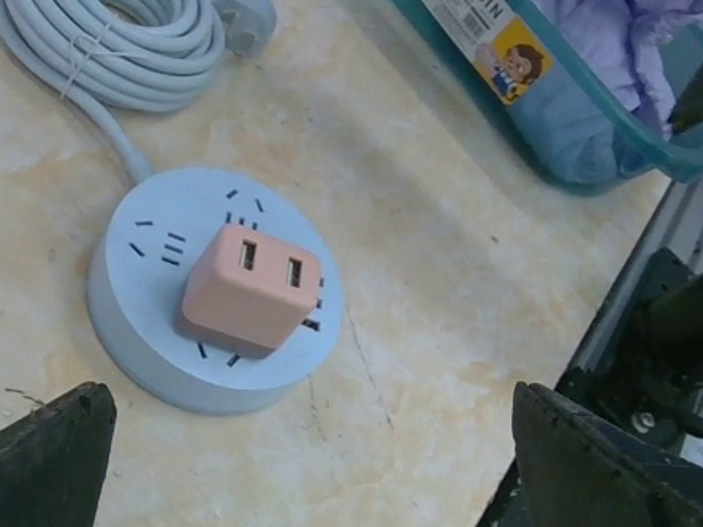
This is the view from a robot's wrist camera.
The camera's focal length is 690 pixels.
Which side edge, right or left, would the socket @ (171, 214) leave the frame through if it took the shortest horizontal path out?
left
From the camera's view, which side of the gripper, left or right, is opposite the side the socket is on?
right
